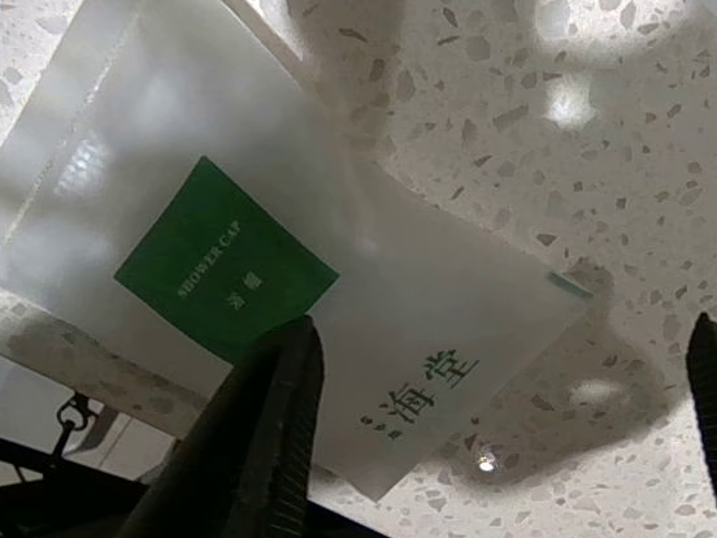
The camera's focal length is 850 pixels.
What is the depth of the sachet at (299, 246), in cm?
14.3
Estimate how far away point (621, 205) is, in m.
0.158
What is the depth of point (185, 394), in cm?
17.7
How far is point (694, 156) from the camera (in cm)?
15.3
